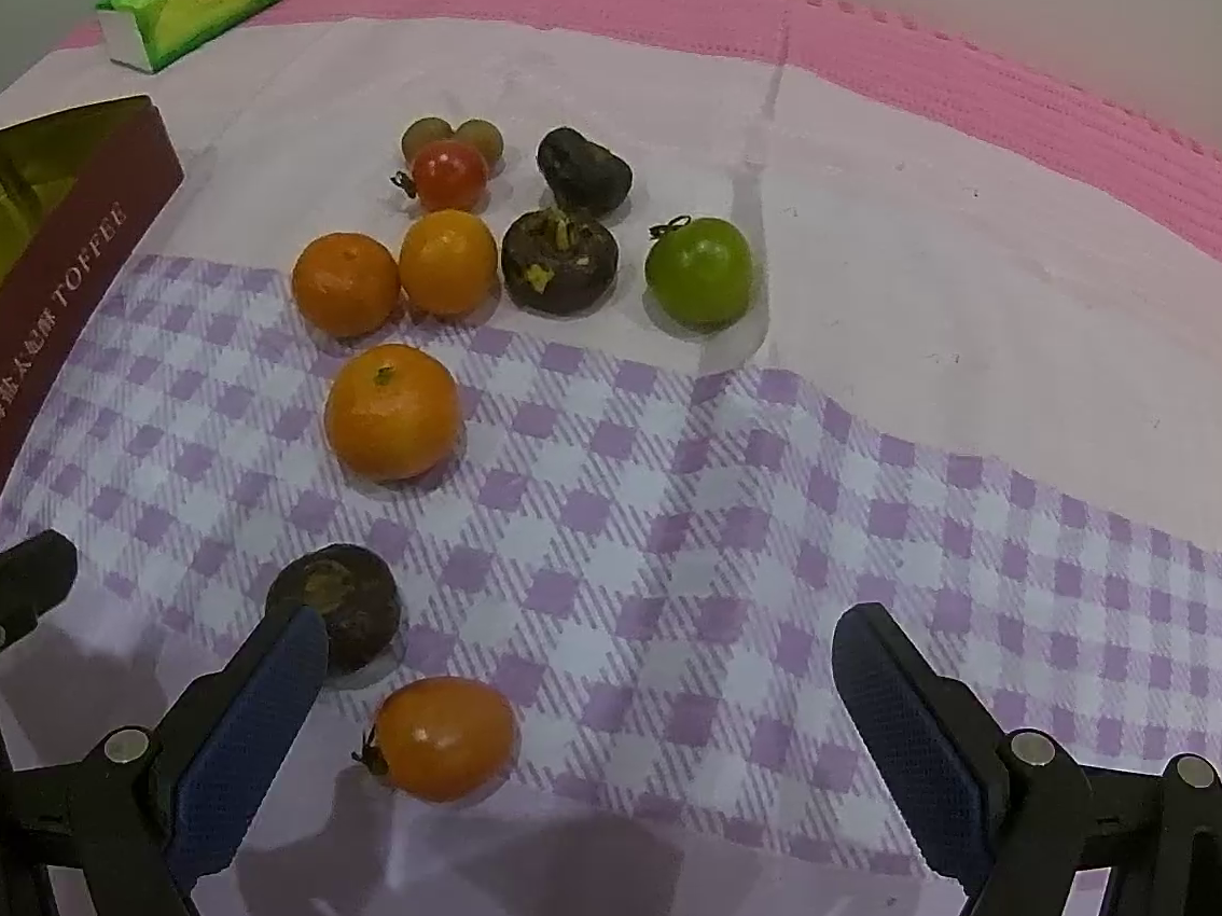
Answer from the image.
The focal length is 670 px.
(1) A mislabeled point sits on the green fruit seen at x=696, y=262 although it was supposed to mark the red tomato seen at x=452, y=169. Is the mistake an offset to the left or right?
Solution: Right.
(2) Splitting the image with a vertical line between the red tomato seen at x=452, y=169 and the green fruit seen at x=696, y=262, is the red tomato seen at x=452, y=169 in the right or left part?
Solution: Left.
